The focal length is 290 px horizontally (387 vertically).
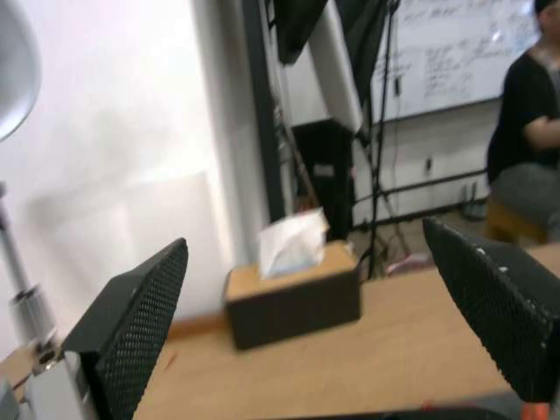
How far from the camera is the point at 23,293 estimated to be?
0.442m

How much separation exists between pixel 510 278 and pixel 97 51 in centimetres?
59.2

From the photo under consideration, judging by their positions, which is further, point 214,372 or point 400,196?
point 400,196

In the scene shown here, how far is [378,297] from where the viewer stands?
538 millimetres

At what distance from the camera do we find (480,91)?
2.236 m

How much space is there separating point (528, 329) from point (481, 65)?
2.750 metres

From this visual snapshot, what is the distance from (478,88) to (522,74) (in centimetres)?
89.5

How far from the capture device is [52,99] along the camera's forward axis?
19.59 inches

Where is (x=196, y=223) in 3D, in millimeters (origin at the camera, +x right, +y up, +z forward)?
(-147, -17, 507)

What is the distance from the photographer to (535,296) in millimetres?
69

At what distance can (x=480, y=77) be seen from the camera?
2212 mm

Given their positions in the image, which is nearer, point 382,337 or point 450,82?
point 382,337

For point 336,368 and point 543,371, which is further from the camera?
point 336,368

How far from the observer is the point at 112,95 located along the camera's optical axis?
49.8 cm

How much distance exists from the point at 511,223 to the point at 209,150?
1.718m

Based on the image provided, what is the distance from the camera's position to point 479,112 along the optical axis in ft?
8.090

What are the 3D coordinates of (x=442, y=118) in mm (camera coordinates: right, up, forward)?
(1445, 610, 2495)

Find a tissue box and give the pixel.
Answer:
(291, 292)
